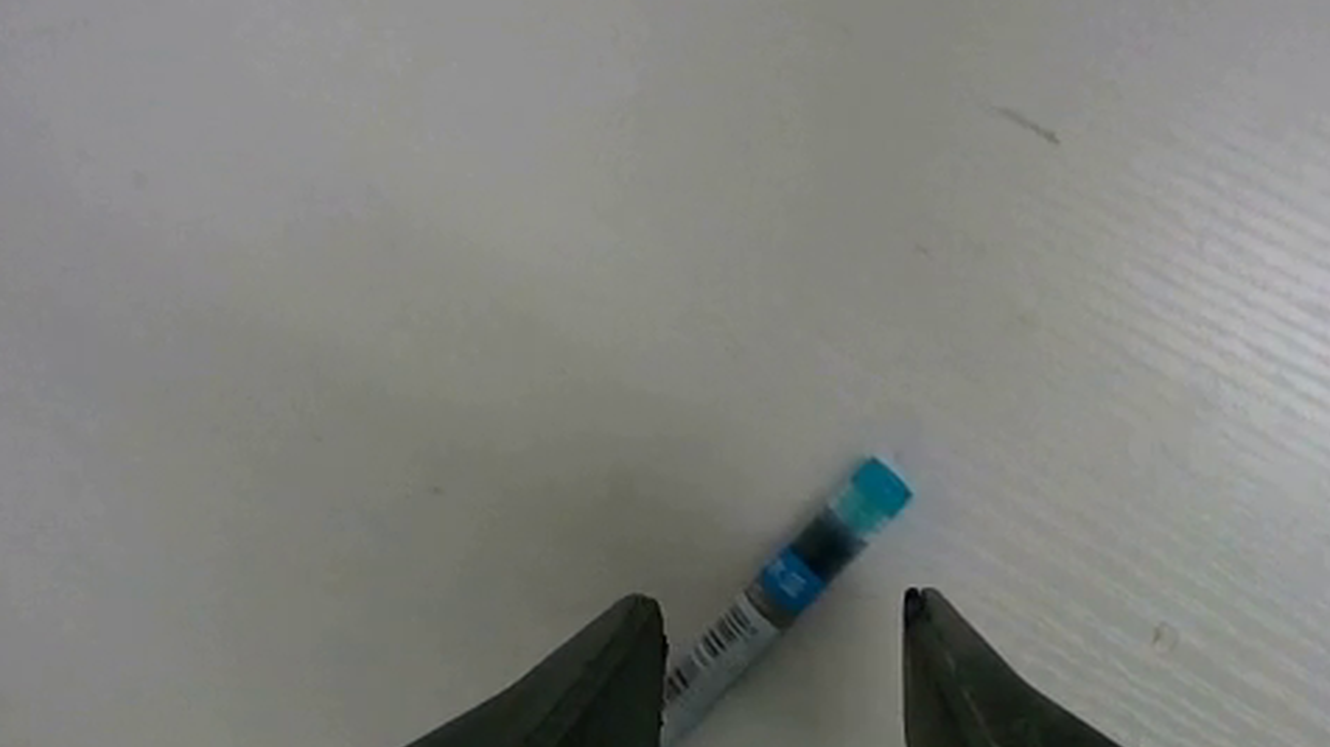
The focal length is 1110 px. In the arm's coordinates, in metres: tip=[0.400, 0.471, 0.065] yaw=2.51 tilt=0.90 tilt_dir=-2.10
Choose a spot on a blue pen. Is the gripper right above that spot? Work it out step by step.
Blue pen: pixel (875, 493)
Going straight down, the gripper lands at: (808, 596)
Error right in the image ~ 0.010 m
Error up in the image ~ 0.016 m
Image right, in the arm's axes = (cos(yaw), sin(yaw)) = (cos(2.51), sin(2.51)) = (-0.807, 0.590)
Image up, in the arm's axes = (-sin(yaw), cos(yaw)) = (-0.590, -0.807)
Move = error right * image right + error up * image up = 0.010 * (-0.807, 0.590) + 0.016 * (-0.590, -0.807) = (-0.018, -0.007) m
New position = tip + move = (0.400, 0.471) + (-0.018, -0.007) = (0.382, 0.464) m
Length of the move = sqrt((-0.018)**2 + (-0.007)**2) = 0.019 m
Lined up (within 0.02 m)? 0.019 < 0.02, so yes
